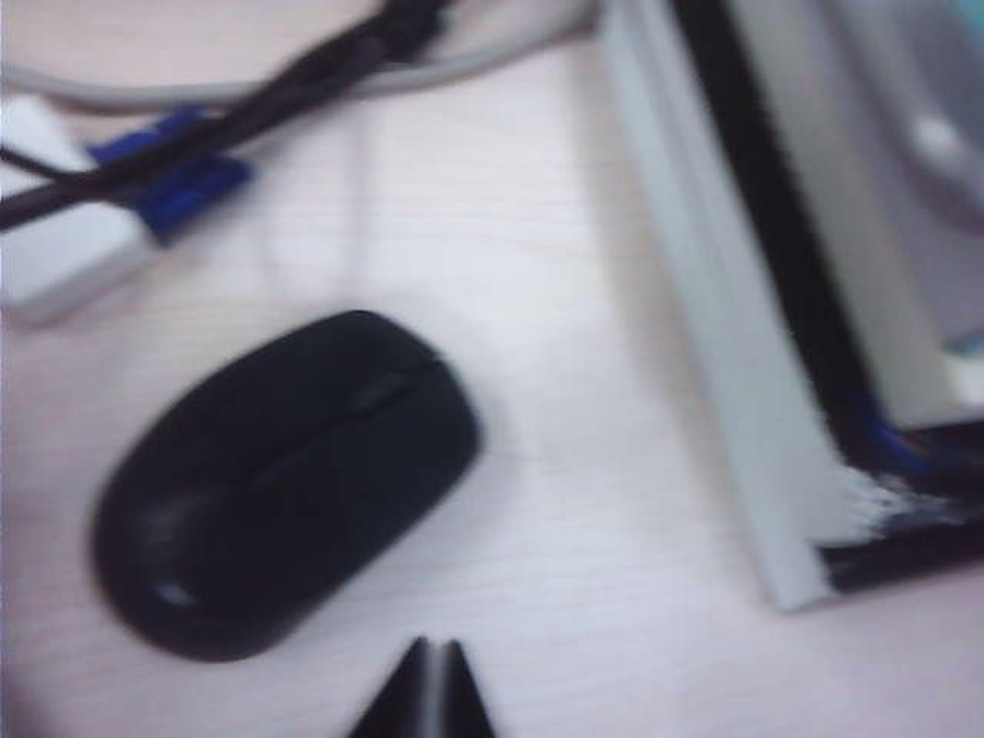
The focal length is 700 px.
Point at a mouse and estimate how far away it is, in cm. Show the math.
Pixel: (286, 477)
Edges: (193, 386), (354, 575)
Size in the image = sqrt((354 - 193)^2 + (575 - 386)^2) = 248 px
True size: about 6.0 cm
Distance from the camera = focal length * true size / size in the image = 700 * 6.0 / 248 = 16.9 cm
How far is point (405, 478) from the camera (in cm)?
17.2
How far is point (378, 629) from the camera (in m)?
0.18
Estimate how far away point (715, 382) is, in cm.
21.0
